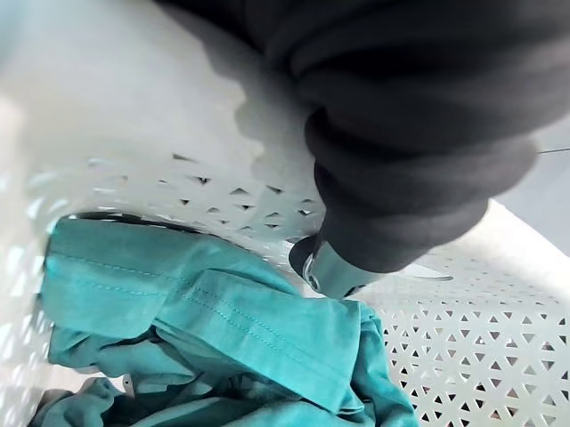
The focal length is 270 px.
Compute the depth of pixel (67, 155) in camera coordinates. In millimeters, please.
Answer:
Looks like 72 millimeters.
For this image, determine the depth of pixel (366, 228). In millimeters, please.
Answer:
Pixel (366, 228) sits about 68 millimeters away.
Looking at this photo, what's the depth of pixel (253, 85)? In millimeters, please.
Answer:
Maybe 56 millimeters.
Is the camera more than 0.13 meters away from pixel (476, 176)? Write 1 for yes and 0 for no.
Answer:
0
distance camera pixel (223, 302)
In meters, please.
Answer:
Its depth is about 0.130 meters.
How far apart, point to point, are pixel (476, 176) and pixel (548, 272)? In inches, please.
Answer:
They're about 5.2 inches apart.
